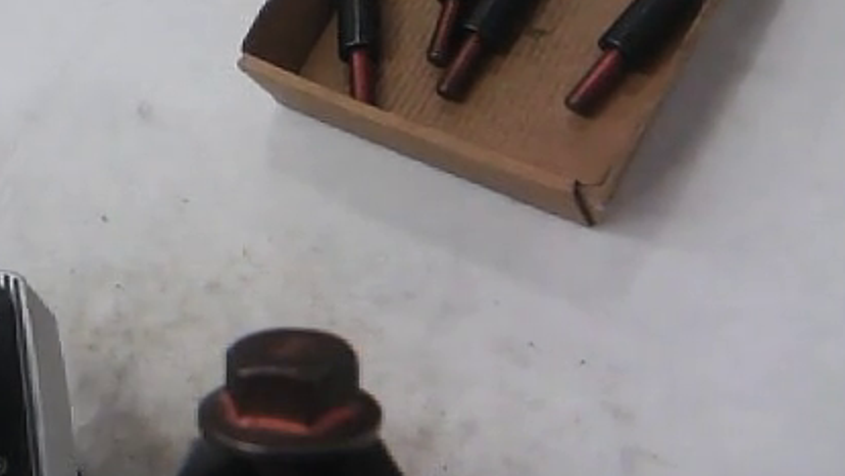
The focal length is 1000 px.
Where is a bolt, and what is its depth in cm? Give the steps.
Position in the image: (666, 5)
Endpoints: (621, 15), (662, 48)
Size in pixels = sqrt((662 - 621)**2 + (48 - 15)**2) = 53 px
Actual size ~ 2.0 cm
Distance from the camera = focal length * actual size / size in pixels = 1000 * 2.0 / 53 = 37.7 cm
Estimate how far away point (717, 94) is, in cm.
36.9
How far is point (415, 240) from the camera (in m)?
0.394
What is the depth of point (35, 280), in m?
0.458
